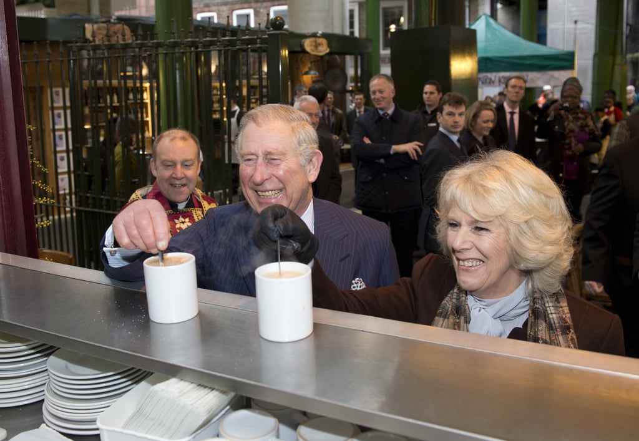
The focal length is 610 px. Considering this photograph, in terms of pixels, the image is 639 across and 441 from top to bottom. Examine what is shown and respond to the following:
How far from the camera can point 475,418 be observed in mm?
1054

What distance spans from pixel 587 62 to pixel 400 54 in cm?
2095

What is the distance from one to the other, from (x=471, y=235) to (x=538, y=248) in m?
0.22

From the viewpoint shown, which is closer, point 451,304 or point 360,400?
point 360,400

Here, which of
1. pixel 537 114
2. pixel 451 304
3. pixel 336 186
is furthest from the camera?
pixel 537 114

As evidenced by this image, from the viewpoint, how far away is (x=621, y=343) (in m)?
1.86

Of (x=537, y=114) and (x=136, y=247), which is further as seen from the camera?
(x=537, y=114)

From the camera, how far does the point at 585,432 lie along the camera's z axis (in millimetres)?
1012

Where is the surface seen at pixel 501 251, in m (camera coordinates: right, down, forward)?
(0.60, 0.10, 2.00)

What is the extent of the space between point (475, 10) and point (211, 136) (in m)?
30.8

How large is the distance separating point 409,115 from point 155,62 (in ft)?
7.89

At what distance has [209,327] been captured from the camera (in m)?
1.51

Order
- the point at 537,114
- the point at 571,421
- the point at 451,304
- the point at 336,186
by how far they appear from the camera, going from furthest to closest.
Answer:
the point at 537,114 → the point at 336,186 → the point at 451,304 → the point at 571,421

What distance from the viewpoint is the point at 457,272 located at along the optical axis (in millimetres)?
2051

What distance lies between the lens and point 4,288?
187 cm

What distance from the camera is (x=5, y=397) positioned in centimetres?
168

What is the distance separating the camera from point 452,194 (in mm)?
2057

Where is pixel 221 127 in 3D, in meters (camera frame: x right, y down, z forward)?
(-0.76, -0.72, 4.71)

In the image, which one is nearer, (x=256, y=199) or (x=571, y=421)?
(x=571, y=421)

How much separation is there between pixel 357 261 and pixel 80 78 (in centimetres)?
438

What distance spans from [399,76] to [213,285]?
6.72 m

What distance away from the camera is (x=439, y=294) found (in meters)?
2.19

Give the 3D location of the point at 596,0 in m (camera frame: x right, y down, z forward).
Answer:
(11.45, -9.09, 25.25)
